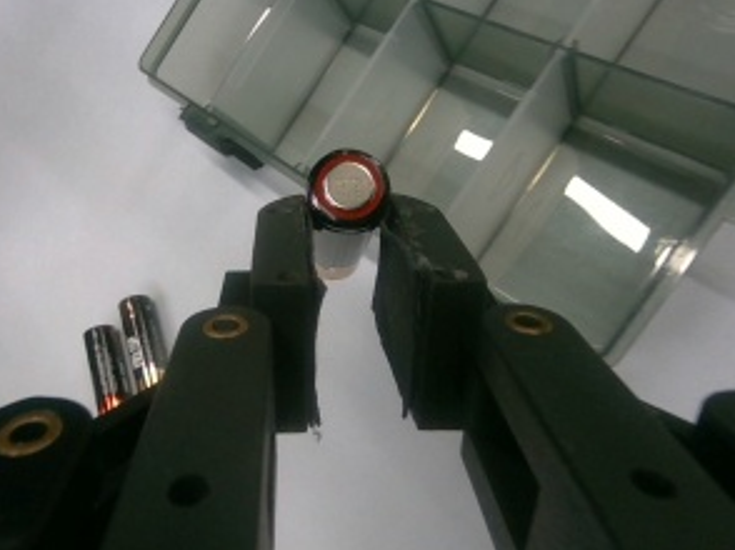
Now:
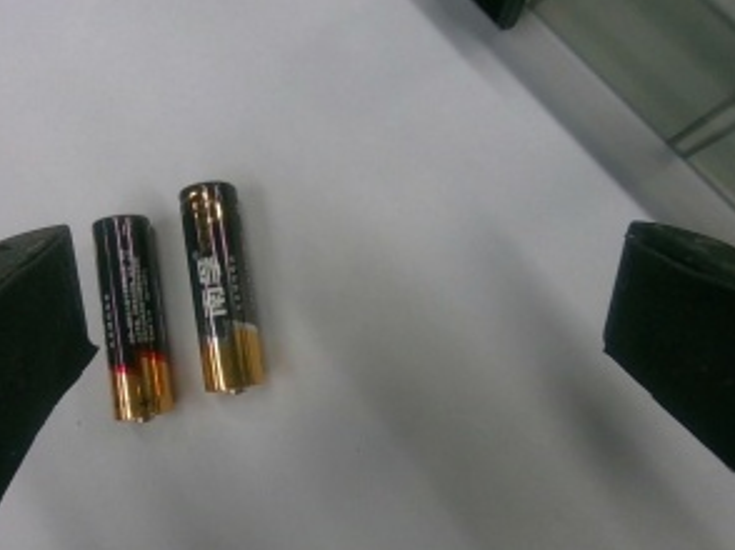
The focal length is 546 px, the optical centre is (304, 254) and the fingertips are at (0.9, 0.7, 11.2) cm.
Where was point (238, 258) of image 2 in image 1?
[149, 334]
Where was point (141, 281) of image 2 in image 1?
[108, 359]
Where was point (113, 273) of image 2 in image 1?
[93, 358]
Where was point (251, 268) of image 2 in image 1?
[162, 339]
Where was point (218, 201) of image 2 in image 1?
[135, 305]
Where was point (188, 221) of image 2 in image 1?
[124, 320]
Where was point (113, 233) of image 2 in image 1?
[92, 337]
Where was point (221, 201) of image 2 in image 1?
[137, 305]
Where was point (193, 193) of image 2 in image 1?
[123, 304]
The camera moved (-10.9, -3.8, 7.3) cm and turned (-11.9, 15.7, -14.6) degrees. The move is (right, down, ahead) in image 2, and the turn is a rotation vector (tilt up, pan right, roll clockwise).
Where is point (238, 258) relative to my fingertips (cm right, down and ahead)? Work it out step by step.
In image 1: (149, 334)
Lens distortion: small
Without the rotation = (149, 334) rotated by (11.9, -15.7, 14.6) degrees = (-32, 156)
Shift in x = -32 − 238 = -270 px
Pixels from centre = -32 − 304 = -336 px
Depth = (focal length × move right − pixels from centre × move ahead) ÷ shift = (546 × (-10.9) − (-336) × 7.3) ÷ (-270) = (-5951.4 − (-2452.8)) ÷ (-270) = -3498.6 ÷ (-270) = 13.0 cm
Right of the camera = (x − centre x) × depth ÷ focal length = (238 − 304) × 13.0 ÷ 546 = -1.6 cm
Down from the camera = (y − centre y) × depth ÷ focal length = (258 − 254) × 13.0 ÷ 546 = 0.1 cm
Offset = (right, down, depth) − fingertips = (-1.6, 0.1, 13.0) − (0.9, 0.7, 11.2) = (-2.5, -0.6, 1.8) cm
Is that point where the fingertips would close? no
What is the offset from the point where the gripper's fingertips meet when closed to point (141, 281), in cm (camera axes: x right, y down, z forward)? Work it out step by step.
In image 1: (108, 359)
Lens distortion: small
Without the rotation = (108, 359) rotated by (11.9, -15.7, 14.6) degrees = (-90, 171)
Shift in x = -90 − 141 = -231 px
Pixels from centre = -90 − 304 = -394 px
Depth = (focal length × move right − pixels from centre × move ahead) ÷ shift = (546 × (-10.9) − (-394) × 7.3) ÷ (-231) = (-5951.4 − (-2876.2)) ÷ (-231) = -3075.2 ÷ (-231) = 13.3 cm
Right of the camera = (x − centre x) × depth ÷ focal length = (141 − 304) × 13.3 ÷ 546 = -4.0 cm
Down from the camera = (y − centre y) × depth ÷ focal length = (281 − 254) × 13.3 ÷ 546 = 0.7 cm
Offset = (right, down, depth) − fingertips = (-4.0, 0.7, 13.3) − (0.9, 0.7, 11.2) = (-4.9, 0.0, 2.1) cm
Is that point where the fingertips would close? no
